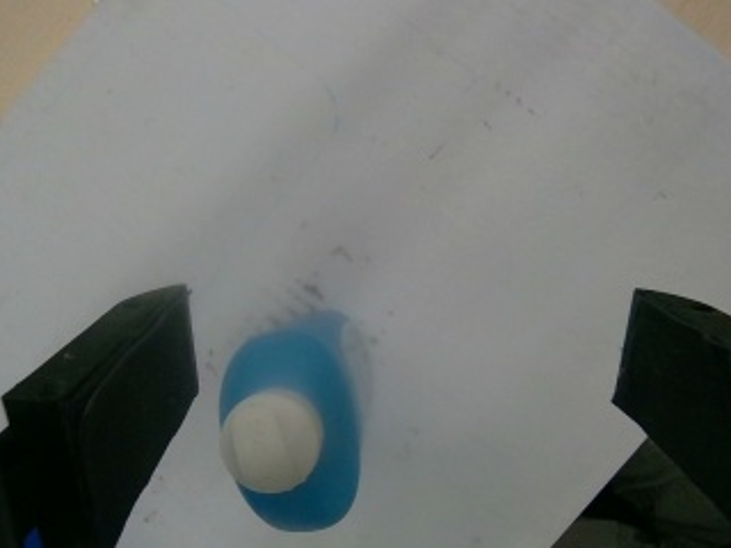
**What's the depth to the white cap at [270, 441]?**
About 15.5 cm.

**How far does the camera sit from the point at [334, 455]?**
About 18.0 cm.

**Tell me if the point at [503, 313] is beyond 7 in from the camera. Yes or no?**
Yes.

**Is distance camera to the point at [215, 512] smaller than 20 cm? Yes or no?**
No.

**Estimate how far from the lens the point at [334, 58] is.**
About 35.3 cm.

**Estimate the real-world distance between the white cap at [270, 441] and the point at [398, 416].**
About 20.2 cm.

